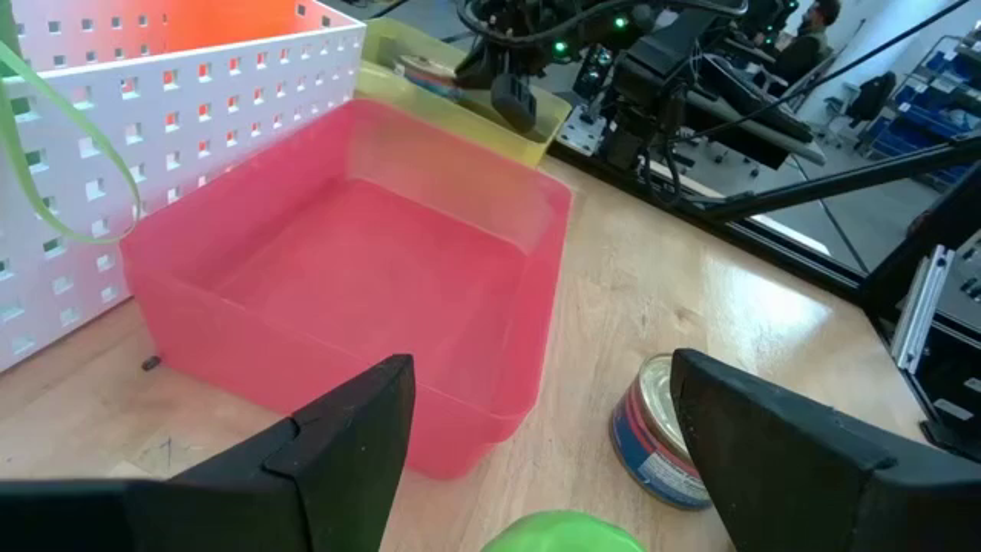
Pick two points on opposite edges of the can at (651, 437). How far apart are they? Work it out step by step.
True span ≈ 7.1 cm
Edge pixels: (635, 377), (670, 503)
Apparent span = √((670 - 635)² + (503 - 377)²) = 131 px
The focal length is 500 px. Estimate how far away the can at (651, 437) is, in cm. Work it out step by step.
Distance from the camera = focal length · true span / apparent span = 500 · 7.1 / 131 = 27.1 cm
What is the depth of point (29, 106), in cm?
16.8
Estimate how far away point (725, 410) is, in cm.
8.3
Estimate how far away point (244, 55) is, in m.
0.252
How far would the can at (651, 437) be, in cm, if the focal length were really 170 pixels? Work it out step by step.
Distance from the camera = focal length · true span / apparent span = 170 · 7.1 / 131 = 9.2 cm
